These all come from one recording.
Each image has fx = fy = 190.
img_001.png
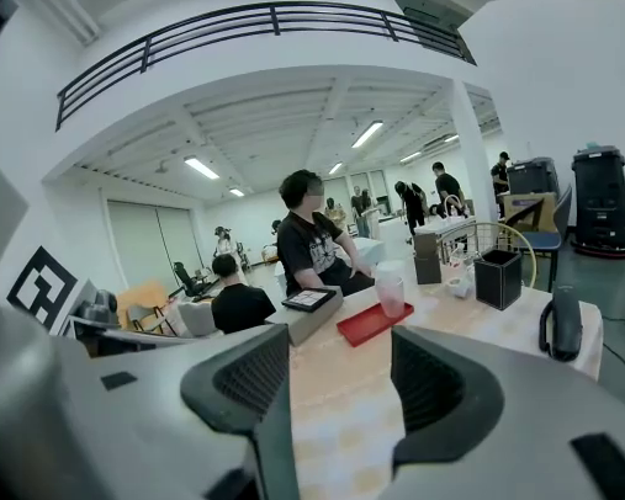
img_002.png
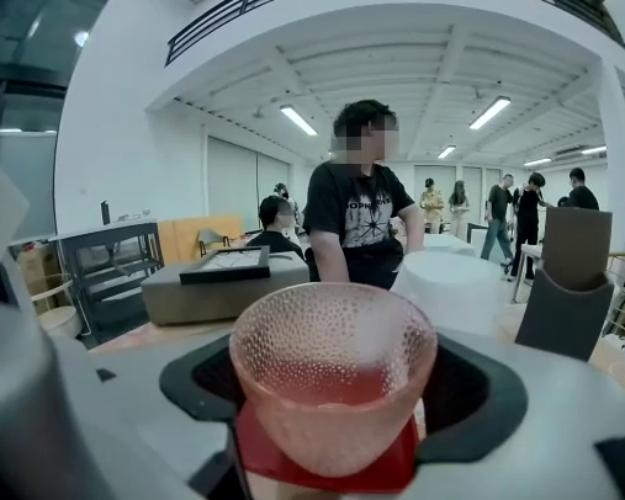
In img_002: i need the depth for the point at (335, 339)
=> 0.1 metres
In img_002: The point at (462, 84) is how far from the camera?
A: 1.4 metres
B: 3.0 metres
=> A: 1.4 metres
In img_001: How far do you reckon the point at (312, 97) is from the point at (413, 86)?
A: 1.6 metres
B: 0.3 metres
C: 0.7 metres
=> A: 1.6 metres
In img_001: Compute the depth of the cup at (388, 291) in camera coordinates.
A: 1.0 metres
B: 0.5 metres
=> B: 0.5 metres
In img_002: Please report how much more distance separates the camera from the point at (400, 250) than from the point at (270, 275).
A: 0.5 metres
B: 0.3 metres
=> A: 0.5 metres
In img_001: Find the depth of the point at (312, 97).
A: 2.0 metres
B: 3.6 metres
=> A: 2.0 metres
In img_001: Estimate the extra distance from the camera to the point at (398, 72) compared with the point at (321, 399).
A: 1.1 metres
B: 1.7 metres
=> A: 1.1 metres
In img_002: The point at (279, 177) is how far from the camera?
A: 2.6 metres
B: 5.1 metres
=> B: 5.1 metres
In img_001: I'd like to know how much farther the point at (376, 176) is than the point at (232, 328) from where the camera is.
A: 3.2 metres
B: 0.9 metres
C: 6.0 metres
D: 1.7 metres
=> A: 3.2 metres
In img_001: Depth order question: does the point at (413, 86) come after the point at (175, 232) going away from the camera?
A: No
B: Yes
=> A: No
